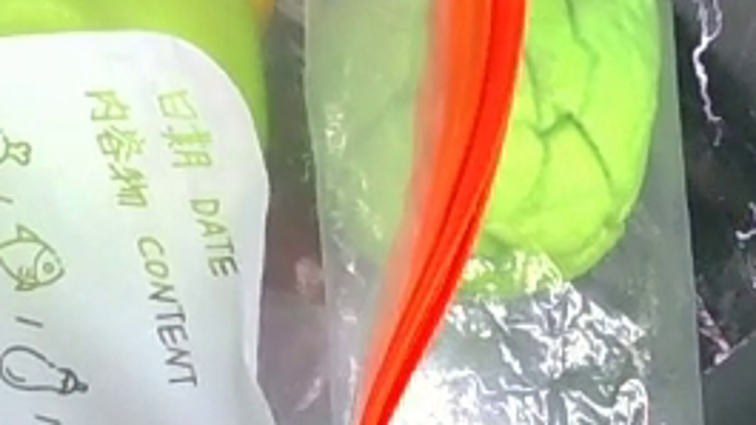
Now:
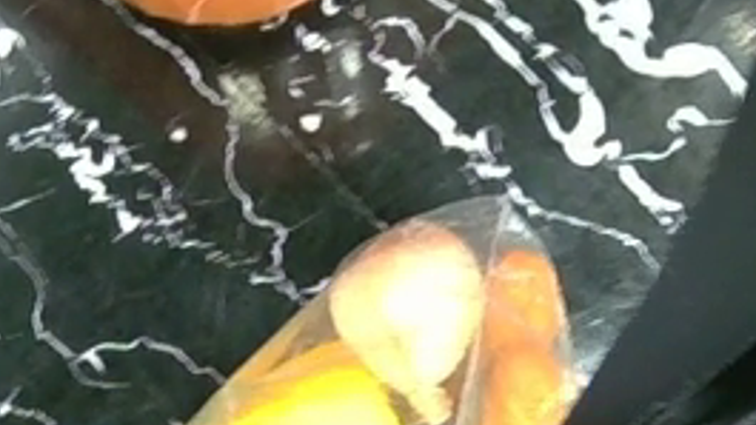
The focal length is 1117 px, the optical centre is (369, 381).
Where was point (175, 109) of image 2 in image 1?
out of view
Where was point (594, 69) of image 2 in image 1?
out of view
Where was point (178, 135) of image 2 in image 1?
out of view
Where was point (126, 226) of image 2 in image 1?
out of view
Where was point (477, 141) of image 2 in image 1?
out of view
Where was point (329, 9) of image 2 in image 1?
out of view
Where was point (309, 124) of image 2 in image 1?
out of view
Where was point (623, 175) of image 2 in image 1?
out of view
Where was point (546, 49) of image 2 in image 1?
out of view
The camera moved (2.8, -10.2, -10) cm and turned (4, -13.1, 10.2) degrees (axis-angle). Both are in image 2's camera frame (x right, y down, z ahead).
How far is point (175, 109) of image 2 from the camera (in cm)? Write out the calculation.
In image 1: out of view, so can't triangulate
Estimated depth ≈ 41.0 cm
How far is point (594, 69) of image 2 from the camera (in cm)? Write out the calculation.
In image 1: out of view, so can't triangulate
Estimated depth ≈ 40.8 cm
